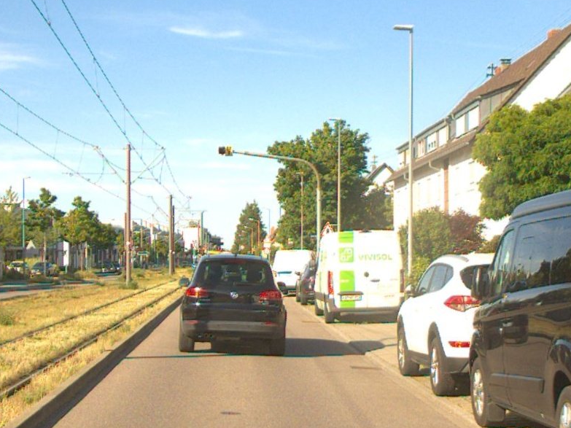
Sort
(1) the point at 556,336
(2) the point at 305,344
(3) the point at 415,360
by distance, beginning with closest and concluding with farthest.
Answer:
(1) the point at 556,336, (3) the point at 415,360, (2) the point at 305,344

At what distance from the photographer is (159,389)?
46.9 ft

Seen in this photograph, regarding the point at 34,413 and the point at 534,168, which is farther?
the point at 534,168

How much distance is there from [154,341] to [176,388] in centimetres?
786

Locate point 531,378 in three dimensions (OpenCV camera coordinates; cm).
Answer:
(201, 128, 964)

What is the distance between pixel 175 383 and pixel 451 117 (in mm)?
52858

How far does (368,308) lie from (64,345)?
10714mm

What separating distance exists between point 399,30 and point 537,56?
981 inches

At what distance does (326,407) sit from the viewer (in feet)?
42.4

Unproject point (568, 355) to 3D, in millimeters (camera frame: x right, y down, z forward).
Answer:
(2078, 992, 8692)

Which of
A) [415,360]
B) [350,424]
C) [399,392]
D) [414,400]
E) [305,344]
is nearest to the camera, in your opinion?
[350,424]

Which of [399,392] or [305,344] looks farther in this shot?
[305,344]

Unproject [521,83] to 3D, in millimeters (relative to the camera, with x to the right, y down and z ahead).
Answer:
(11198, -5898, 56520)

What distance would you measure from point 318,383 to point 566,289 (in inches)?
283

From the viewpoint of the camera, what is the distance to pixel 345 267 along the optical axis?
29.6 m

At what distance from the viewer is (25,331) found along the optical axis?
2508 cm

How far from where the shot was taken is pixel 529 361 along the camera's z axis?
9.91 meters

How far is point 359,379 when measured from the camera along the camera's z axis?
53.2 ft

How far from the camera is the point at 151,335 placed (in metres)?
24.1

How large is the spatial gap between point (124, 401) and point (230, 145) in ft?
112

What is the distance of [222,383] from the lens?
15.0m

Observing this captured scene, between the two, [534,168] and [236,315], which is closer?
[236,315]

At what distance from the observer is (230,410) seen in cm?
1251
